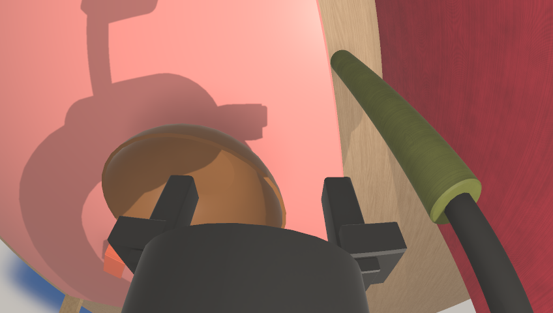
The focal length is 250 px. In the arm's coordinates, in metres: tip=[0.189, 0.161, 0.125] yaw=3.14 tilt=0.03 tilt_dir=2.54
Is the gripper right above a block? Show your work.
Block: pixel (113, 263)
Spot straight below the gripper: (263, 102)
Gap right in the picture: about -0.265 m
Gap up in the picture: about -0.248 m
Picture right, in the arm's axes = (cos(yaw), sin(yaw)) = (cos(3.14), sin(3.14)) = (-1.000, 0.002)
Picture up, in the arm's axes = (-sin(yaw), cos(yaw)) = (-0.002, -1.000)
Move = gap right * picture right + gap up * picture up = -0.265 * (-1.000, 0.002) + (-0.248) * (-0.002, -1.000) = (0.265, 0.247) m
Goal = tip + move = (0.189, 0.161) + (0.265, 0.247) = (0.454, 0.408) m
Length of the move = sqrt(0.265^2 + 0.247^2) = 0.362 m
Lined up (within 0.02 m)? 0.362 >= 0.02, so no
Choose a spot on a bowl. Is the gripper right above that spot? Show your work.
Bowl: pixel (210, 171)
Spot straight below the gripper: (263, 102)
Gap right in the picture: about -0.059 m
Gap up in the picture: about -0.073 m
Picture right, in the arm's axes = (cos(yaw), sin(yaw)) = (cos(3.14), sin(3.14)) = (-1.000, 0.002)
Picture up, in the arm's axes = (-sin(yaw), cos(yaw)) = (-0.002, -1.000)
Move = gap right * picture right + gap up * picture up = -0.059 * (-1.000, 0.002) + (-0.073) * (-0.002, -1.000) = (0.059, 0.073) m
Goal = tip + move = (0.189, 0.161) + (0.059, 0.073) = (0.248, 0.234) m
Length of the move = sqrt(0.059^2 + 0.073^2) = 0.094 m
Lined up (within 0.02 m)? 0.094 >= 0.02, so no
